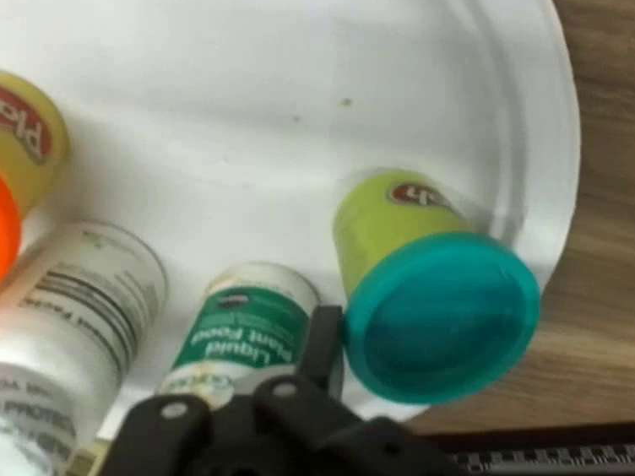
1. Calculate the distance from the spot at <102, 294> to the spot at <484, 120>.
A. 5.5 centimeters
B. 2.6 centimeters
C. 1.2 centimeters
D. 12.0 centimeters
D. 12.0 centimeters
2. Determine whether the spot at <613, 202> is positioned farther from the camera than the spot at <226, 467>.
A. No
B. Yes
B. Yes
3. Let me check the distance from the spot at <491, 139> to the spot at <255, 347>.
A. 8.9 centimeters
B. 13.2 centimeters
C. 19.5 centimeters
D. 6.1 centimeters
A. 8.9 centimeters
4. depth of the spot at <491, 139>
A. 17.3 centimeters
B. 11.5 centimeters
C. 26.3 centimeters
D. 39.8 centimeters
A. 17.3 centimeters
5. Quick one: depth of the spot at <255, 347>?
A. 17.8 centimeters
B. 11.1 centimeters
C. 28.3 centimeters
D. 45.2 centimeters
A. 17.8 centimeters
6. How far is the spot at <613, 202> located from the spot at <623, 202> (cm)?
0.3 centimeters
